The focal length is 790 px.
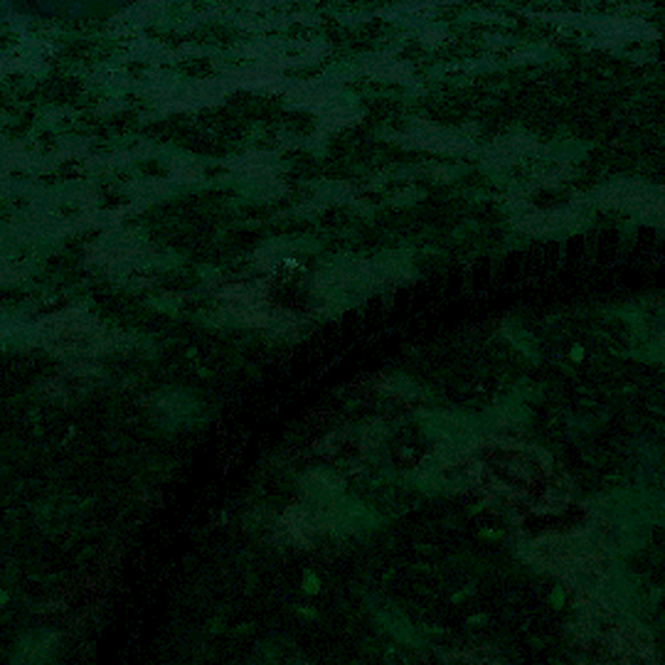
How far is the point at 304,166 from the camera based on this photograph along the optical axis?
20.6 m

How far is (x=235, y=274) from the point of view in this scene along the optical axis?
51.1ft

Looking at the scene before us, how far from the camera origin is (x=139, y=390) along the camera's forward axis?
1190 cm

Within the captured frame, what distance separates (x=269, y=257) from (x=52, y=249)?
5.10m

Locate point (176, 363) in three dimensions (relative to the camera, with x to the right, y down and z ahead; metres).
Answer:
(-2.46, 0.46, 12.37)

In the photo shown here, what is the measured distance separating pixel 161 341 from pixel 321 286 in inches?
140

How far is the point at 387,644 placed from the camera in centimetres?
991

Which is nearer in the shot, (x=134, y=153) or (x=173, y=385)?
(x=173, y=385)

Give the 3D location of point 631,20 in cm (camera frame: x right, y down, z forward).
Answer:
(995, -1069, 2794)

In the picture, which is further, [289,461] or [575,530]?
[575,530]

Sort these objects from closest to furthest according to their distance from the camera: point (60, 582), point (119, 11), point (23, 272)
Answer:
point (60, 582)
point (23, 272)
point (119, 11)

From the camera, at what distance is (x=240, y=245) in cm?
1674

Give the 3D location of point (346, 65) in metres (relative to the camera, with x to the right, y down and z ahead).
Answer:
(0.49, -9.18, 26.63)

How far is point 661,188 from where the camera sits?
18.7m

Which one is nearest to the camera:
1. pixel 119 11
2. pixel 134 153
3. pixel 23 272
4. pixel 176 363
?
pixel 176 363

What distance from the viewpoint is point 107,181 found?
66.4 ft

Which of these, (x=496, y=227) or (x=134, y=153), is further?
(x=134, y=153)

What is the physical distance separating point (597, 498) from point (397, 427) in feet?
9.73

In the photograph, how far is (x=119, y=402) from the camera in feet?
37.7

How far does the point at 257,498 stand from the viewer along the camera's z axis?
10.8m

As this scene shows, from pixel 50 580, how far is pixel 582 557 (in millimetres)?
7005

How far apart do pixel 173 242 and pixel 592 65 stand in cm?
1493

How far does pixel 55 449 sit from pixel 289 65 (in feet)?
66.0
